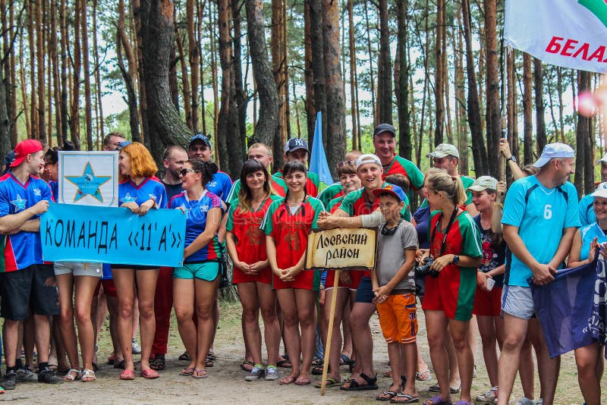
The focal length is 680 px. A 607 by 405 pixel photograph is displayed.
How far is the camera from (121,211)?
709 centimetres

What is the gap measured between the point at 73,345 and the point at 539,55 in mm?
5439

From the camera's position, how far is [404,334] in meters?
6.15

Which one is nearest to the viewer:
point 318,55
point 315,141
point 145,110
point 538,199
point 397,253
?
point 538,199

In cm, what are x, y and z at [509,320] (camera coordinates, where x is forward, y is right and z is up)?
(537, 163, -94)

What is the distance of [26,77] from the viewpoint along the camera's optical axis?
41.8m

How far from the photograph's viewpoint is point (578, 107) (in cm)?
2481

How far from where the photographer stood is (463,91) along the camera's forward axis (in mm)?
44562

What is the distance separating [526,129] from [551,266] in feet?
56.5

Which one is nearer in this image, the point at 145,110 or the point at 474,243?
the point at 474,243

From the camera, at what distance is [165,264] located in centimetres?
700

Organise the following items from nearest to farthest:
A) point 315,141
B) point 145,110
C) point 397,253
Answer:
point 397,253 < point 315,141 < point 145,110

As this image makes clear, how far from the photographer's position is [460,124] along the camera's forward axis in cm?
4497

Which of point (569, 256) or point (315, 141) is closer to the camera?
point (569, 256)

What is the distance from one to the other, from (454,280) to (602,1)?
3087 mm

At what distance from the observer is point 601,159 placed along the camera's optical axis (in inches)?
238

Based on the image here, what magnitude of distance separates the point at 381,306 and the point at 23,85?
108ft

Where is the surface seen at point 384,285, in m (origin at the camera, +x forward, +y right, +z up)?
(6.32, 0.75, -0.78)

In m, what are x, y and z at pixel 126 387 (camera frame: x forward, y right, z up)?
(6.59, -1.72, -1.80)

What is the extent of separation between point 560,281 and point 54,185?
5.51 metres

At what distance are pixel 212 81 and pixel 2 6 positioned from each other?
17095mm

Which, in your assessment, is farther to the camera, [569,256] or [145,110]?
[145,110]

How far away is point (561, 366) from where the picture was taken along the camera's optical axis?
25.2 feet
